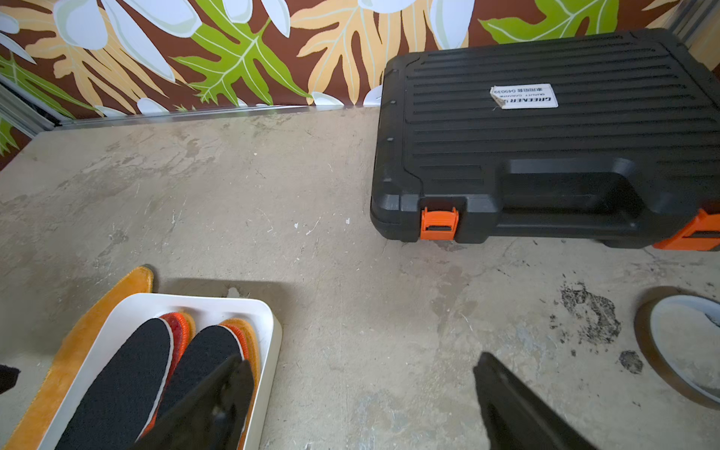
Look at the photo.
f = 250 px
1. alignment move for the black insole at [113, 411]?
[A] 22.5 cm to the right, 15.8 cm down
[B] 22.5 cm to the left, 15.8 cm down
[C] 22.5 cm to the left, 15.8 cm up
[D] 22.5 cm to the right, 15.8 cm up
[B] 22.5 cm to the left, 15.8 cm down
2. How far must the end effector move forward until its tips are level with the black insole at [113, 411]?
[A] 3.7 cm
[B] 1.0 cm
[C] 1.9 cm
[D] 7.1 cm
[D] 7.1 cm
